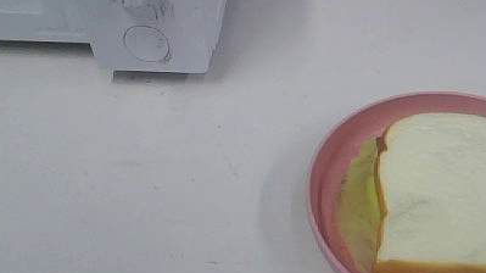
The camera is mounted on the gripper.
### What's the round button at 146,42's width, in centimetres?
I'd estimate 3.5 centimetres.

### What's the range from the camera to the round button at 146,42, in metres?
The depth is 0.493 metres.

